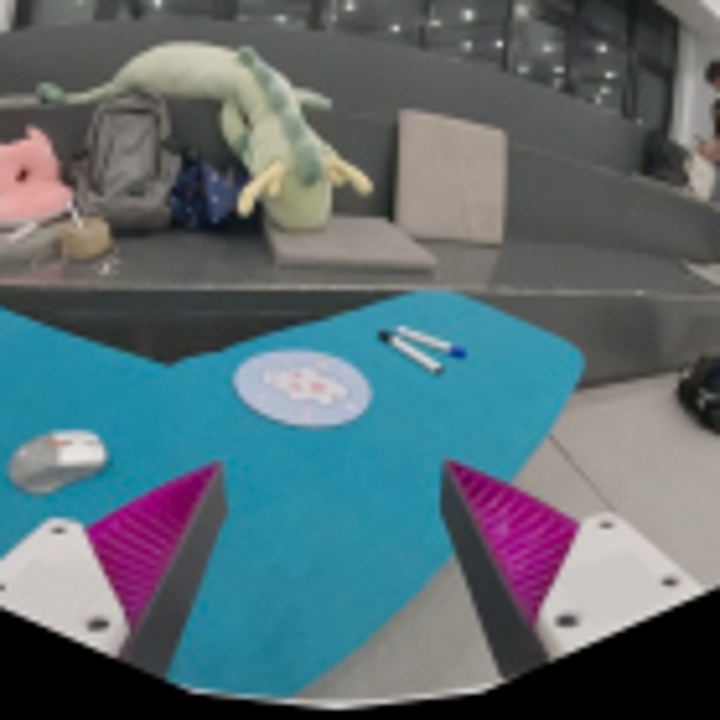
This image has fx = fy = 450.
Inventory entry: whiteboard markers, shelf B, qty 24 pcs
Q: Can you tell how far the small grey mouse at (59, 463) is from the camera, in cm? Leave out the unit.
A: 40
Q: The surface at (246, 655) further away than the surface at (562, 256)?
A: nope
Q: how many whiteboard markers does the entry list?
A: The entry lists 24 pcs of whiteboard markers.
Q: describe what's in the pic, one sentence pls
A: A gripper with two jaws is over a blue tabletop holding a mouse, a round coaster-like disc and two markers, with a bench behind it holding bags, cushions and a plush dragon.
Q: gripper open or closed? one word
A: Open
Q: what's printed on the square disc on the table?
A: It's round, with a pale cartoon-like design.
